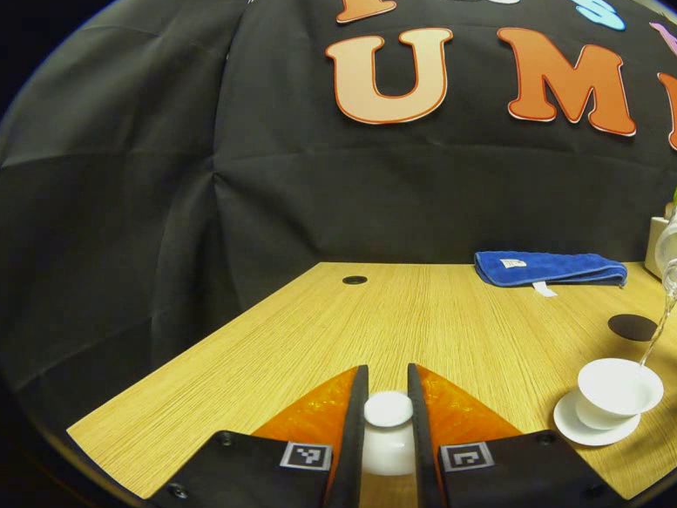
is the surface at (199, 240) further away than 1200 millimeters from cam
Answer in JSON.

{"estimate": false}

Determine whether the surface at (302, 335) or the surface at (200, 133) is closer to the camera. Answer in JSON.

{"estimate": "surface at (302, 335)"}

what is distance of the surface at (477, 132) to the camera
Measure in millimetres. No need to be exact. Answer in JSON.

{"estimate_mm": 519}

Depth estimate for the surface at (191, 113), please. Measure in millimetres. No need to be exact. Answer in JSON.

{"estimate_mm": 534}

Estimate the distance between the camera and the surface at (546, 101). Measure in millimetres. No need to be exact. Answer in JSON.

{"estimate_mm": 413}

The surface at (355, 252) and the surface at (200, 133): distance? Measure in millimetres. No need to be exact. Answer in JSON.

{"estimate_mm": 540}

